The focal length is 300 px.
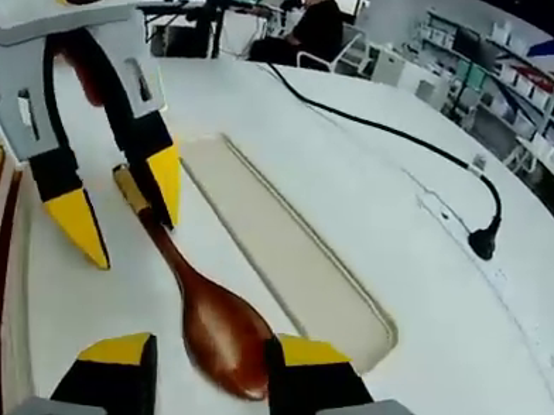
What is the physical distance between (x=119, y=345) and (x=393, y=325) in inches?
5.91

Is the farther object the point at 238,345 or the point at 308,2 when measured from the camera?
the point at 308,2

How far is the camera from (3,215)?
0.431 ft

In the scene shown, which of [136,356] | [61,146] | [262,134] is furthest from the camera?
[262,134]

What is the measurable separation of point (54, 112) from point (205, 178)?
5.02 inches

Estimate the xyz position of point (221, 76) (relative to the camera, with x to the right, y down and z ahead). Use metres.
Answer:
(-0.083, -0.211, 0.442)

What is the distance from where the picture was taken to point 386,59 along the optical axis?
9.110ft

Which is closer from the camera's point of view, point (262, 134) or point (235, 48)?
point (262, 134)

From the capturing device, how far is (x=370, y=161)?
339 millimetres

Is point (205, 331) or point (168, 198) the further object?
point (168, 198)

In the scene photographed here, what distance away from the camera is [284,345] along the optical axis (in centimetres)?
10.0

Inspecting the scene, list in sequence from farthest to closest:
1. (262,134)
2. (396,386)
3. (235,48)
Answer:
(235,48) > (262,134) > (396,386)

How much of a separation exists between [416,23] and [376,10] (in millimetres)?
807

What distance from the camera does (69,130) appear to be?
0.226 meters

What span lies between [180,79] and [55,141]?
32.8cm

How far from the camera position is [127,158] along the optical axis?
0.151 meters

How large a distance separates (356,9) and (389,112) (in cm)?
579.9

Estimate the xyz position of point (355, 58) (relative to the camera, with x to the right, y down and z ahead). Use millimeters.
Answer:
(992, -1705, 3104)

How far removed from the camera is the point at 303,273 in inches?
7.06

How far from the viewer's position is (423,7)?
3921 millimetres

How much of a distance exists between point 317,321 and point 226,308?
0.175 ft

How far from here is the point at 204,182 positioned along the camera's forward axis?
0.217 m

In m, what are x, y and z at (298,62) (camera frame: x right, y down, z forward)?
(0.191, -1.002, 1.913)
